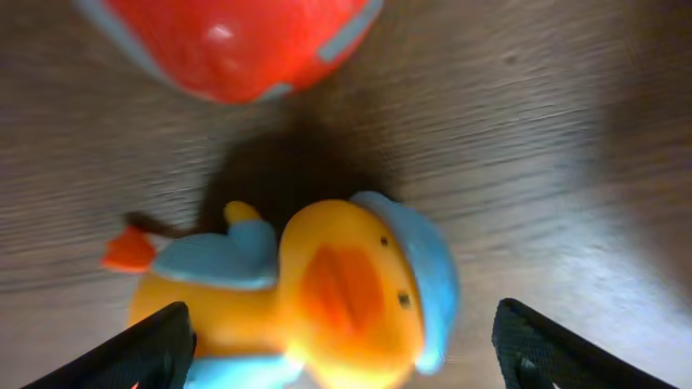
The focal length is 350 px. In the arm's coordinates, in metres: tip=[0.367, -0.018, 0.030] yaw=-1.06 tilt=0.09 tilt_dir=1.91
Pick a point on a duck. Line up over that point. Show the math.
Duck: pixel (330, 302)
Where the gripper would land: (343, 319)
Offset right in the picture ≈ -0.003 m
Offset up in the picture ≈ 0.013 m
Picture right, in the arm's axes = (cos(yaw), sin(yaw)) = (cos(-1.06), sin(-1.06)) = (0.489, -0.872)
Picture up, in the arm's axes = (-sin(yaw), cos(yaw)) = (0.872, 0.489)
Move = offset right × picture right + offset up × picture up = -0.003 × (0.489, -0.872) + 0.013 × (0.872, 0.489) = (0.010, 0.009) m
New position = tip + move = (0.367, -0.018) + (0.010, 0.009) = (0.377, -0.009) m
Length of the move = √(0.010² + 0.009²) = 0.013 m
Lined up already (within 0.02 m)? 0.013 < 0.02, so yes
